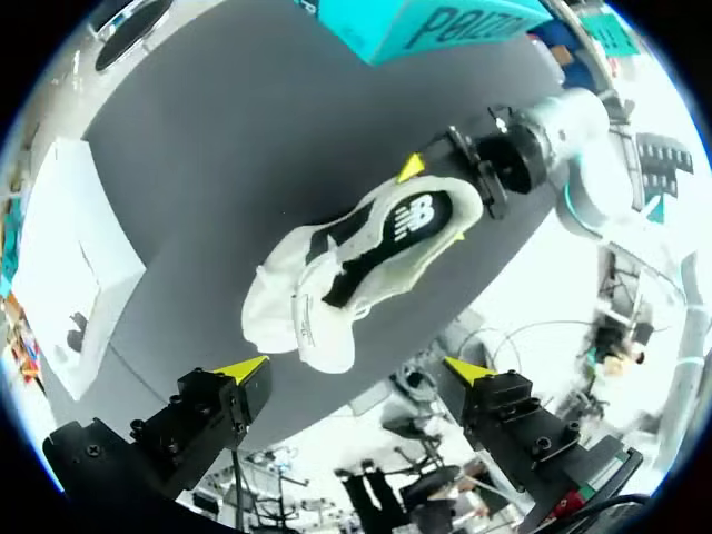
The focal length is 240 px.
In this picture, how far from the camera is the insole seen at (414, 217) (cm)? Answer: About 25.3 cm from the camera.
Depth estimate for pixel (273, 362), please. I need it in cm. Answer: It's about 30.8 cm away.
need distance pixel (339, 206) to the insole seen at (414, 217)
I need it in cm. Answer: It comes to 9.0 cm.
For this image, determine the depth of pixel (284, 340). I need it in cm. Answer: I'd estimate 23.8 cm.
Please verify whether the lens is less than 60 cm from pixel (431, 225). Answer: yes
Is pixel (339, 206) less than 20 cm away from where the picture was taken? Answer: no
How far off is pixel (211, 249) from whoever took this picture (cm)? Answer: I'd say 25.1 cm.
